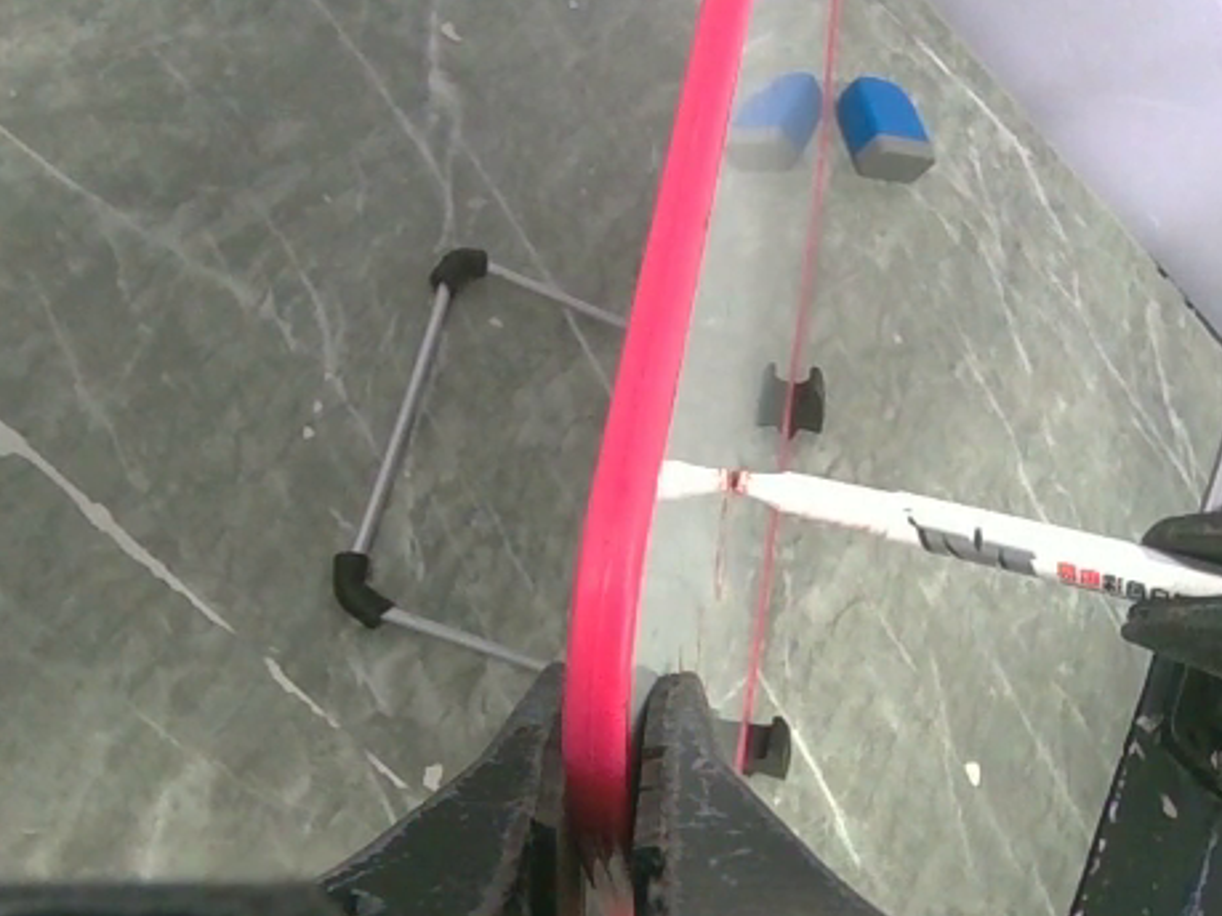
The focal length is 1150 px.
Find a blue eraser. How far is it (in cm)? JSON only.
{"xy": [882, 126], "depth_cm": 59.8}
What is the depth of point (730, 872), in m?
0.083
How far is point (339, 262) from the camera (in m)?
0.412
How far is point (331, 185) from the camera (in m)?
0.421
